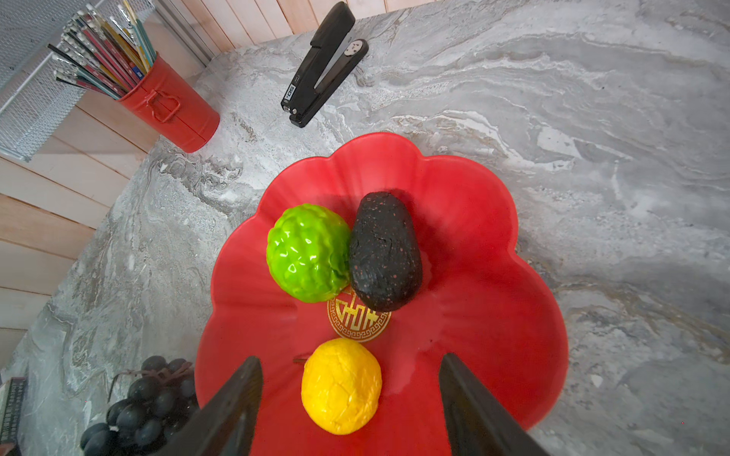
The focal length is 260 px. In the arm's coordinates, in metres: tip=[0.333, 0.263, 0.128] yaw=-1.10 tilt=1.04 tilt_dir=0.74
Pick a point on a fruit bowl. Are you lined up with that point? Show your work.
Fruit bowl: at (493, 276)
Spot straight below the gripper: (410, 372)
Offset right in the picture: about 0.065 m
Offset up in the picture: about 0.049 m
Picture right, in the arm's axes = (cos(yaw), sin(yaw)) = (cos(-1.10), sin(-1.10)) = (0.454, -0.891)
Picture up, in the arm's axes = (-sin(yaw), cos(yaw)) = (0.891, 0.454)
Move = offset right * picture right + offset up * picture up = 0.065 * (0.454, -0.891) + 0.049 * (0.891, 0.454) = (0.073, -0.036) m
New position = tip + move = (0.333, 0.263) + (0.073, -0.036) = (0.406, 0.227) m
Distance to move = sqrt(0.073^2 + (-0.036)^2) = 0.081 m
Lined up (within 0.02 m)? 0.081 >= 0.02, so no
